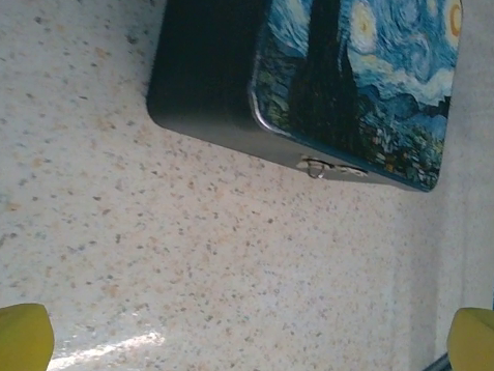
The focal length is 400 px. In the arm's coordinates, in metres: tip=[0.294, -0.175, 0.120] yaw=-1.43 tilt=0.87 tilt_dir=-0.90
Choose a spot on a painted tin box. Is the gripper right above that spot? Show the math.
Painted tin box: pixel (307, 57)
Spot straight below the gripper: (65, 246)
Gap right in the picture ≈ 0.064 m
Gap up in the picture ≈ 0.076 m
Picture right, in the arm's axes = (cos(yaw), sin(yaw)) = (cos(-1.43), sin(-1.43)) = (0.140, -0.990)
Picture up, in the arm's axes = (-sin(yaw), cos(yaw)) = (0.990, 0.140)
Move = gap right × picture right + gap up × picture up = 0.064 × (0.140, -0.990) + 0.076 × (0.990, 0.140) = (0.084, -0.053) m
Goal = tip + move = (0.294, -0.175) + (0.084, -0.053) = (0.378, -0.228) m
Distance to move = √(0.084² + (-0.053)²) = 0.099 m
Lined up (within 0.02 m)? 0.099 ≥ 0.02, so no
